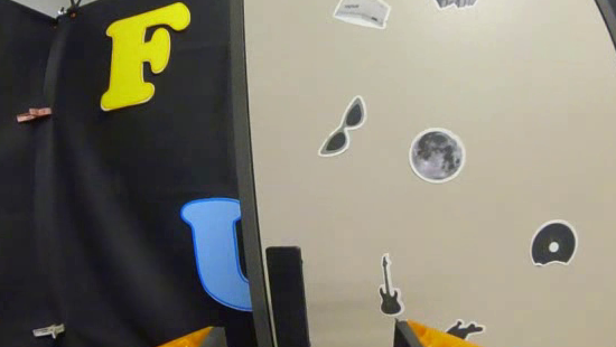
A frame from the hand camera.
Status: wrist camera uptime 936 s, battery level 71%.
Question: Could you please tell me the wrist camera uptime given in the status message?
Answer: 936 s

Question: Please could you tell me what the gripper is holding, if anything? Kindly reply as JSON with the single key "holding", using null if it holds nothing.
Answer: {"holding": null}

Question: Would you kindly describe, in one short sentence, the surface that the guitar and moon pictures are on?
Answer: They are on a smooth, beige panel with dark edges.

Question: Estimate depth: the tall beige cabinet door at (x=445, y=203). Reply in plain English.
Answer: The depth at the tall beige cabinet door at (x=445, y=203) is 25.6 centimeters.

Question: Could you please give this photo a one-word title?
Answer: Stickers

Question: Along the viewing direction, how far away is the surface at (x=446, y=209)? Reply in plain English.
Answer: In this image, the depth of the surface at (x=446, y=209) is roughly 25.6 centimeters.

